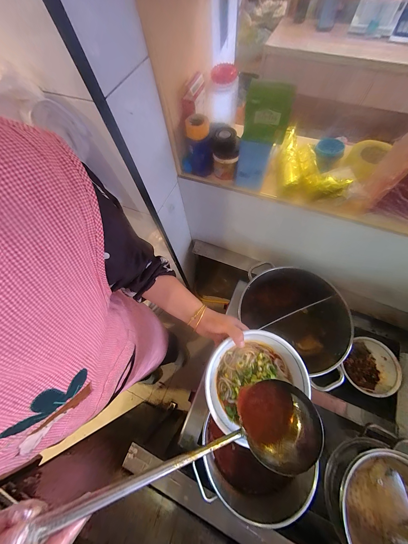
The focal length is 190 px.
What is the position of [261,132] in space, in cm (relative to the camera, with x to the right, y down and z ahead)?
(13.2, -32.2, 44.5)

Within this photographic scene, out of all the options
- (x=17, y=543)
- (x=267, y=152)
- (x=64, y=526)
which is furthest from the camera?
(x=267, y=152)

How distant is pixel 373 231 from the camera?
0.513 metres

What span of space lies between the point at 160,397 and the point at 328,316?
1.043 m

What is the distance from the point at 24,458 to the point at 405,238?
83.4 centimetres

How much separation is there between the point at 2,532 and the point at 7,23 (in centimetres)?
59.0

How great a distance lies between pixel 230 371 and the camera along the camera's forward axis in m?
0.405

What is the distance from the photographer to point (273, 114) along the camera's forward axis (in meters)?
0.402

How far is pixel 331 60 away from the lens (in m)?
0.920

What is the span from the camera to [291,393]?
12.48 inches

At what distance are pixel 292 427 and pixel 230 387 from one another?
0.411 ft

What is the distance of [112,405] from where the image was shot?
1.113 m

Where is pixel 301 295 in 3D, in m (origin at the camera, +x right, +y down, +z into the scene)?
(0.372, 0.091, 0.734)

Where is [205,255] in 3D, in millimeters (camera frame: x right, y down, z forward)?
(7, -82, 929)

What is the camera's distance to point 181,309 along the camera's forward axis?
1.355 ft

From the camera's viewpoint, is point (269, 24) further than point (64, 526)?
Yes

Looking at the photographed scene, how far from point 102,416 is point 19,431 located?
1115mm

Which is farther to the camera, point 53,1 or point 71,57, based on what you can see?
point 71,57

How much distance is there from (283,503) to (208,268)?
0.929 metres

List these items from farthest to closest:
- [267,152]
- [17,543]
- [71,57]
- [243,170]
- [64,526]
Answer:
1. [243,170]
2. [267,152]
3. [71,57]
4. [64,526]
5. [17,543]

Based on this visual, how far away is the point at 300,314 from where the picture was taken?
0.753m

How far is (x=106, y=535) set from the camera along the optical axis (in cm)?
40.5

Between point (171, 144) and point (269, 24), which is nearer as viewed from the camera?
point (171, 144)
